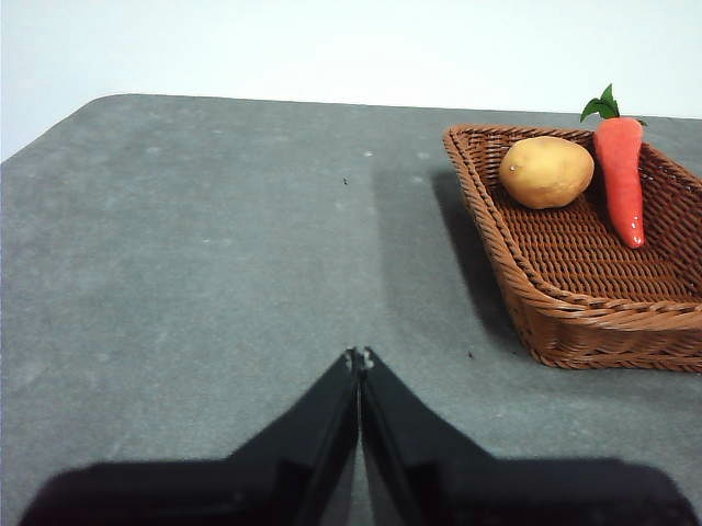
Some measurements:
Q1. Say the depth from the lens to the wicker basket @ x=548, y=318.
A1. 0.246 m

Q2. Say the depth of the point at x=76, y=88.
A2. 0.709 m

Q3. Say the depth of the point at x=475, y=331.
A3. 0.318 m

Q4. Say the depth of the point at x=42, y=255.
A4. 0.359 m

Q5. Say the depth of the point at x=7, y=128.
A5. 0.733 m

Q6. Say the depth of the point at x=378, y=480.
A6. 0.097 m

